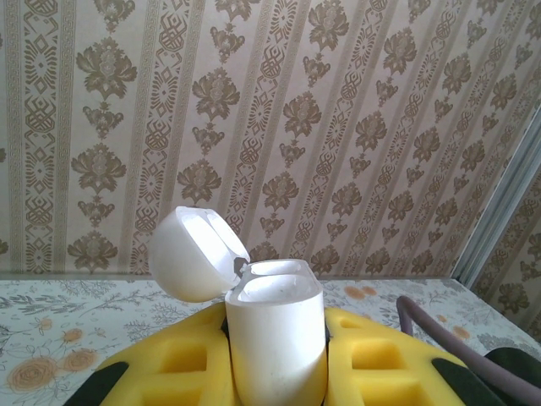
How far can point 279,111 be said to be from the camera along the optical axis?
515 mm

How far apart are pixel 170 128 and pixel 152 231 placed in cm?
16.7

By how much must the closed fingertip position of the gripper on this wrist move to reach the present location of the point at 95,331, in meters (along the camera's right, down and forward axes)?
(-0.219, 0.122, 0.304)

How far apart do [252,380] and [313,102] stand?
50.5 centimetres

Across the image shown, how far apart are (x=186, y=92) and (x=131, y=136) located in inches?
3.86

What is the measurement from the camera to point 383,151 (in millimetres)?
617

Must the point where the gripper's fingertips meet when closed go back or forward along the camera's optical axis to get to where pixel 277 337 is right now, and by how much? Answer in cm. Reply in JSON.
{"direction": "back", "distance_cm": 2.7}

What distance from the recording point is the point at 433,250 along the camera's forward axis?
0.794 meters

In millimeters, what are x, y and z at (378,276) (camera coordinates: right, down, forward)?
(240, 166, 753)

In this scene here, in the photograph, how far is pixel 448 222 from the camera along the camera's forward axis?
76.8 cm

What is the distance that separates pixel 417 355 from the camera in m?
0.068

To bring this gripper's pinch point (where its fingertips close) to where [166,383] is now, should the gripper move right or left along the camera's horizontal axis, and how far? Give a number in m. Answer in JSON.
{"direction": "left", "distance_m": 0.022}

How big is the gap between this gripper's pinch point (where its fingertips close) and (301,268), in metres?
0.017

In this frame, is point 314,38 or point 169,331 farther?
point 314,38

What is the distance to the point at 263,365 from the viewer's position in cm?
6.8

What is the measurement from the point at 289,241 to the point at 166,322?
0.271 m

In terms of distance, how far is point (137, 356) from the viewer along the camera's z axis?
2.71 inches

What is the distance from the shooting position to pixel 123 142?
45.6 centimetres

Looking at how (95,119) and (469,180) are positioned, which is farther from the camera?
(469,180)

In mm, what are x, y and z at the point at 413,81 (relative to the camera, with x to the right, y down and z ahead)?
(247, -214, 575)

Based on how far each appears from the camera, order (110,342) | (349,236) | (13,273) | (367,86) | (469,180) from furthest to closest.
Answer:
(469,180), (349,236), (367,86), (13,273), (110,342)

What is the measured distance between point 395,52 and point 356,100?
98mm

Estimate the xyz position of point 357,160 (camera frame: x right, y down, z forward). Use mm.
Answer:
(155, -79, 605)

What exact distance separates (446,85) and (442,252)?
1.344ft

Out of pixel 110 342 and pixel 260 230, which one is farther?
pixel 260 230

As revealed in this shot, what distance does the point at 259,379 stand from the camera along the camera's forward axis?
0.223 feet

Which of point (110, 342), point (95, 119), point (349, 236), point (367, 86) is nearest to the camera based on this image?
point (110, 342)
